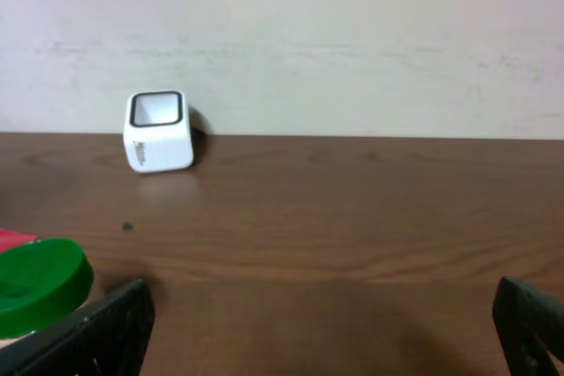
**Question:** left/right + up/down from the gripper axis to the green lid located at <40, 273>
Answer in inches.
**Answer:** Go 6.9 inches left and 2.6 inches down.

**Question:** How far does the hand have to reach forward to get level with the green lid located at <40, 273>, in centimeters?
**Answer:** About 9.5 centimeters, forward only.

